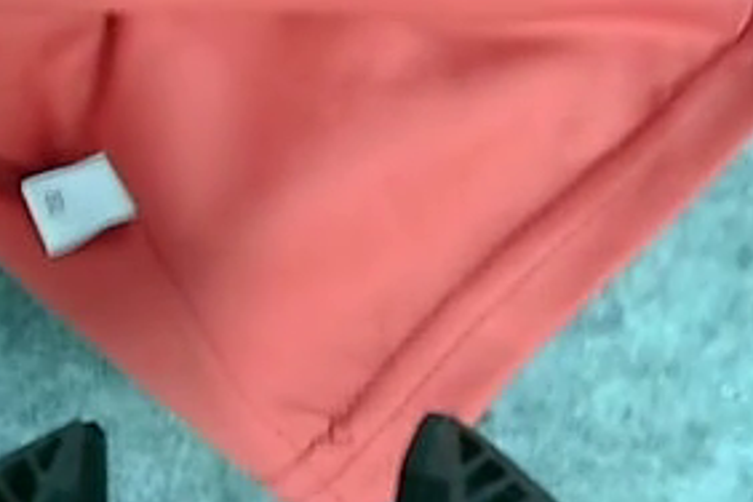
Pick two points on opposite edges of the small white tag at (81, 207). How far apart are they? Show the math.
Physical size ≈ 1.3 cm
Edge pixels: (64, 166), (94, 238)
Size in the image = √((94 - 64)² + (238 - 166)²) = 78 px
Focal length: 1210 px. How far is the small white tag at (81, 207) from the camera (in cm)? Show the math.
Distance = focal length × physical size / size in the image = 1210 × 1.3 / 78 = 20.2 cm
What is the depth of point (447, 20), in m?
0.203
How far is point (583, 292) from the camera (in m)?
0.214
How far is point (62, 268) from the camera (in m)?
0.205
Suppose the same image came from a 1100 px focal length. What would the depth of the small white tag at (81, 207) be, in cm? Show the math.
Distance = focal length × physical size / size in the image = 1100 × 1.3 / 78 = 18.3 cm
